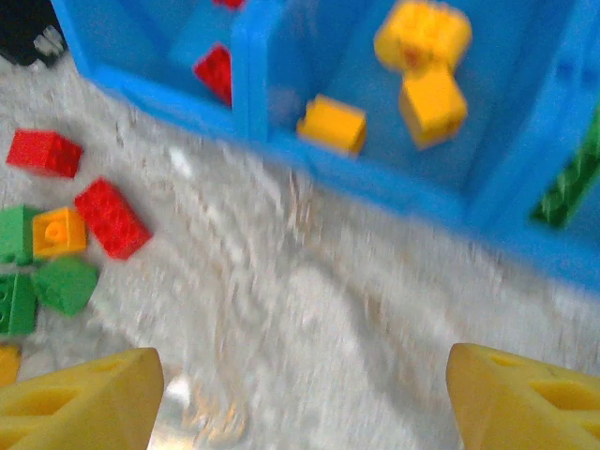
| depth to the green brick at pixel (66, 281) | 27.1 cm. |
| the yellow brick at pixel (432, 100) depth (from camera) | 24.8 cm. |
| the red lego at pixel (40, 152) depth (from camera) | 29.5 cm. |
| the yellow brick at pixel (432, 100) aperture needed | 4.1 cm. |
